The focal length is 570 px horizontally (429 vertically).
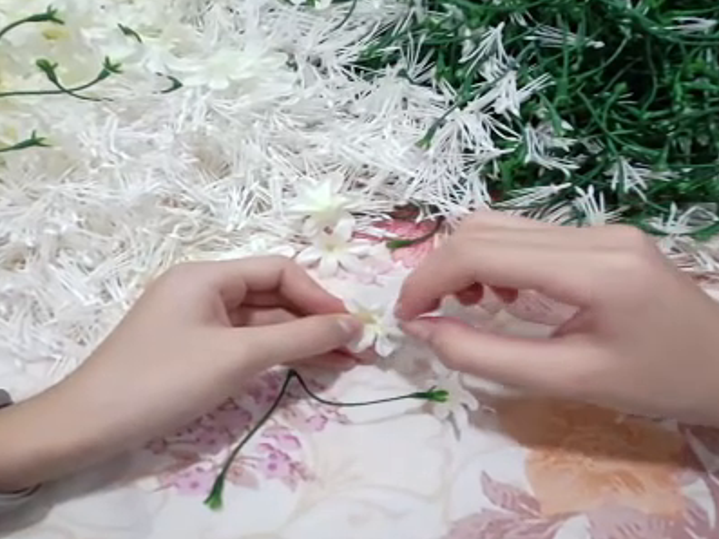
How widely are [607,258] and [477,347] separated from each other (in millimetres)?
50

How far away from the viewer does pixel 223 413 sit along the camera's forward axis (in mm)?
222

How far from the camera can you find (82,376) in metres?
0.17

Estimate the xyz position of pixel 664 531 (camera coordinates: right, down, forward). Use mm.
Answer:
(106, 122, 208)

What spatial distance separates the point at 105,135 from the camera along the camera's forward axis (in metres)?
0.23

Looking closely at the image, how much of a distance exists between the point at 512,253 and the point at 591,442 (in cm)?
11.9

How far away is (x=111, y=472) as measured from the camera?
0.673ft

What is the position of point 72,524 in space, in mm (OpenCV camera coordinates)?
(-107, 125, 196)

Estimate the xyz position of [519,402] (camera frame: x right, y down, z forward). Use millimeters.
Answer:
(61, 69, 229)

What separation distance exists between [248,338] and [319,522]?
0.318 feet

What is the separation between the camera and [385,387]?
0.753 ft

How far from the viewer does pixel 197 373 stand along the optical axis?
0.17m

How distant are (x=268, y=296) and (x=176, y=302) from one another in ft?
0.15

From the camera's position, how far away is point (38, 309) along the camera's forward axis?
223mm

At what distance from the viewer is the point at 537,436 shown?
22.3cm

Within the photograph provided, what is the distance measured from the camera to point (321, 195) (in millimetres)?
240

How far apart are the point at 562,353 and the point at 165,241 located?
16.4 centimetres
